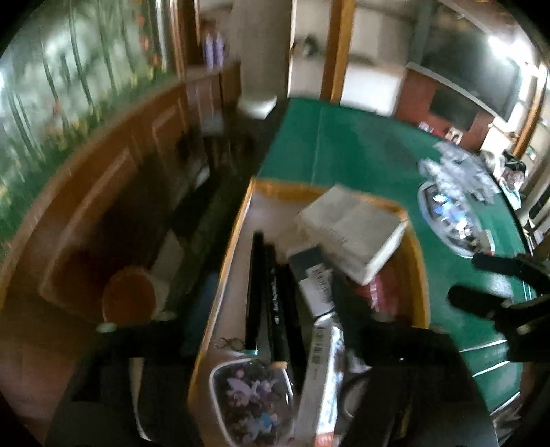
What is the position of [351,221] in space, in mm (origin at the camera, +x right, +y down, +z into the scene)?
(77, -4, 198)

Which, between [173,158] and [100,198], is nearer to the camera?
[100,198]

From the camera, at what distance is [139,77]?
649 mm

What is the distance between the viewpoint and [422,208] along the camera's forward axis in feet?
1.027

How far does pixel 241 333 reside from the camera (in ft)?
0.621

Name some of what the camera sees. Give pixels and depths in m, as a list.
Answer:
- green-and-white carton (313, 275): 0.190 m
- yellow-rimmed cardboard box (241, 220): 0.238 m
- patterned case (251, 392): 0.131 m

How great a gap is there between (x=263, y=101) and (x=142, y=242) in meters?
1.113

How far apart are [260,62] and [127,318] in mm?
1688

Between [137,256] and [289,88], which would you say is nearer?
[137,256]

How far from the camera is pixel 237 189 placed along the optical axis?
0.314 m

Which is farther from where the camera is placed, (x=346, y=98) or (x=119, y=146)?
(x=346, y=98)

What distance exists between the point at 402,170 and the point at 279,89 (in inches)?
52.42

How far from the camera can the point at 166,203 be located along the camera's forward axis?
1.090 meters

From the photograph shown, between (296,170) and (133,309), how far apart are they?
65.3 cm

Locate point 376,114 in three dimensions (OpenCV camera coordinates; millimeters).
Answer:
(333, -355, 556)

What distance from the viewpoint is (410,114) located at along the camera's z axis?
1.270 meters

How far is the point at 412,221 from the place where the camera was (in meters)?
0.293

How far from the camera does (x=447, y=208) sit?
318mm
